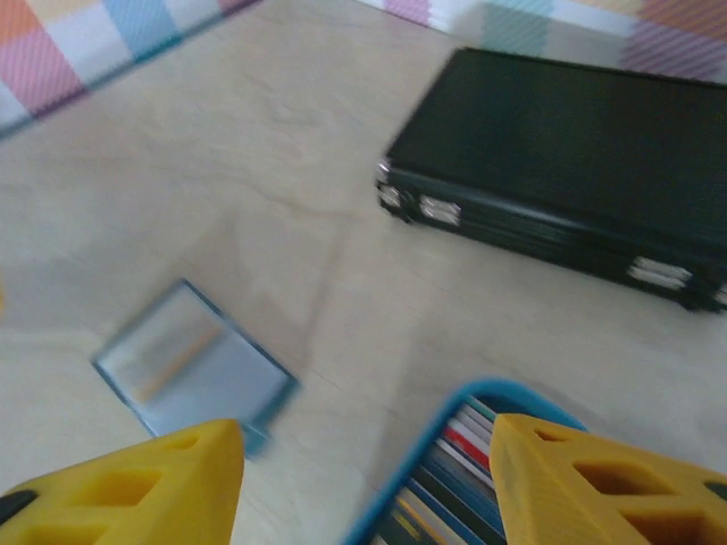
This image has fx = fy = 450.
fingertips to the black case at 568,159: 340 millimetres
